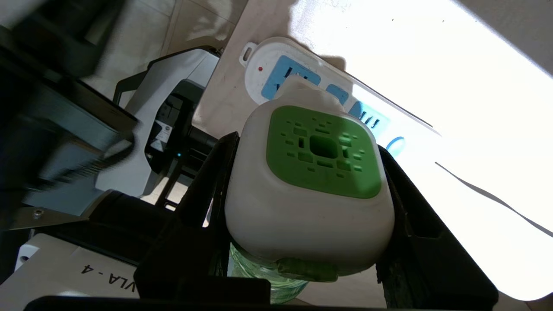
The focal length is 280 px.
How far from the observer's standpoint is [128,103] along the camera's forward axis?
823 mm

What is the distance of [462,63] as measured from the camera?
22.1 cm

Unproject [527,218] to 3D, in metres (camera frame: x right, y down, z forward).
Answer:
(0.244, 0.060, 0.269)

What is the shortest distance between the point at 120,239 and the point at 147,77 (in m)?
0.542

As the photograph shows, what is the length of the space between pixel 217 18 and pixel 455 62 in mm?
850

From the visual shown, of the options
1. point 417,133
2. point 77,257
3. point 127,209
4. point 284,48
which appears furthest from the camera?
point 127,209

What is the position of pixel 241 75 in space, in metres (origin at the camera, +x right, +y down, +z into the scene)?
(-0.031, -0.069, 0.235)

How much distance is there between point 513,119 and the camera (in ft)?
0.769

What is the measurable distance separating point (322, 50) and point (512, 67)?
151mm

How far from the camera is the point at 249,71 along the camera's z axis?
0.208 m

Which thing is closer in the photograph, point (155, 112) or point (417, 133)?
point (417, 133)

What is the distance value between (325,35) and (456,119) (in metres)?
0.133

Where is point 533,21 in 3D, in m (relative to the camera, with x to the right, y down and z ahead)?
(0.190, -0.101, 0.206)

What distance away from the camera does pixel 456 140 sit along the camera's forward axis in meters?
0.246

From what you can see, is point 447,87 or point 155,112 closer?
point 447,87

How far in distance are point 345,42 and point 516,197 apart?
219 mm

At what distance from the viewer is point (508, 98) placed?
22.8cm

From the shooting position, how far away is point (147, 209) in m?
0.457

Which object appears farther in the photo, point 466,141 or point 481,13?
point 466,141

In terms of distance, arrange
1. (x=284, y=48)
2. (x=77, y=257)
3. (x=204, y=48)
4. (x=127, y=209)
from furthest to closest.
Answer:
(x=204, y=48), (x=127, y=209), (x=77, y=257), (x=284, y=48)

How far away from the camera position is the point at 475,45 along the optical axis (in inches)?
8.45

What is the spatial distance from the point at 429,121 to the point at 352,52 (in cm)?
9.1

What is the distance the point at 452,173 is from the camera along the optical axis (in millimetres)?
258
